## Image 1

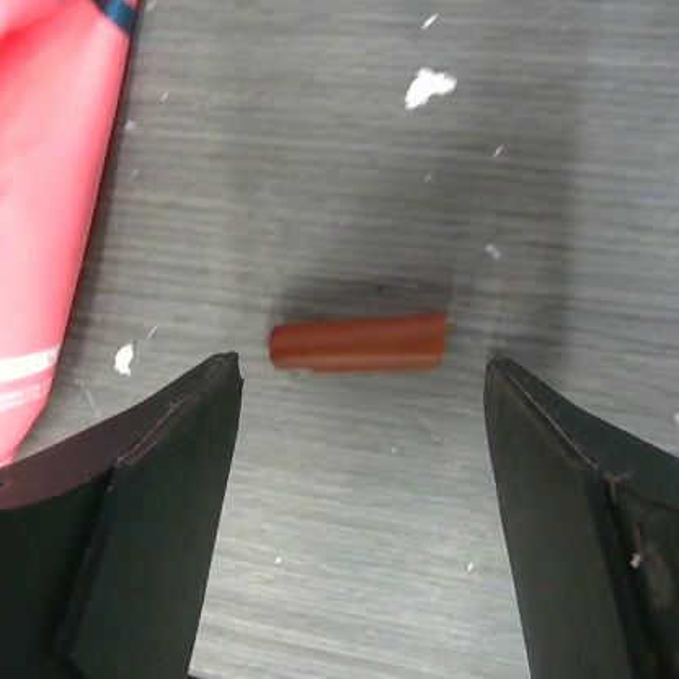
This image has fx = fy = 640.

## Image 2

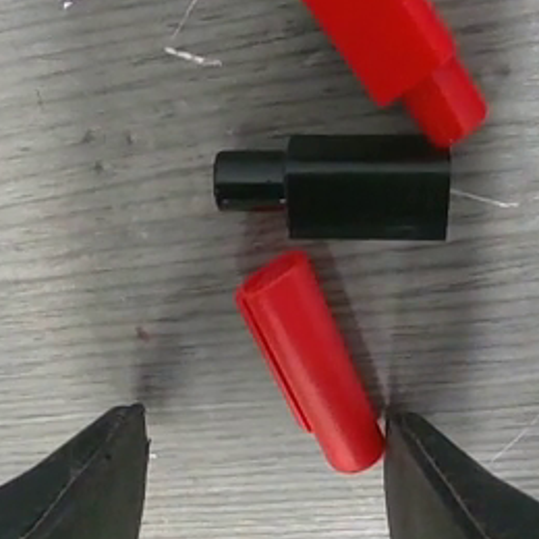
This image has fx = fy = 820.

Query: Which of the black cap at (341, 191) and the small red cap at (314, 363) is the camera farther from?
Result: Between the black cap at (341, 191) and the small red cap at (314, 363), the object deeper in the scene is the small red cap.
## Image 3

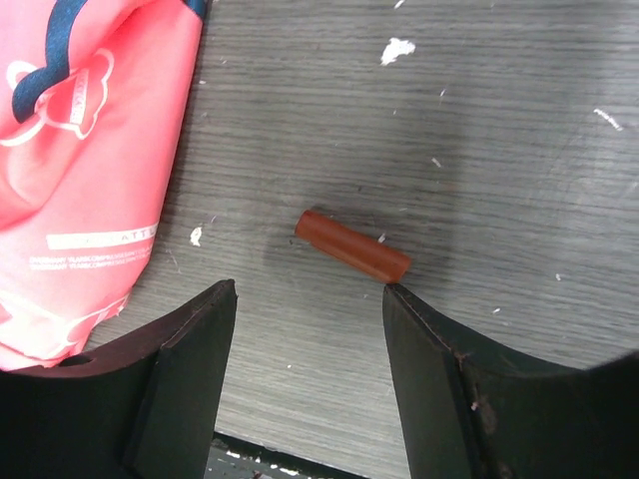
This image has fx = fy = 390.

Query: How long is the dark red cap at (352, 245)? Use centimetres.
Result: The length of the dark red cap at (352, 245) is about 4.3 cm.
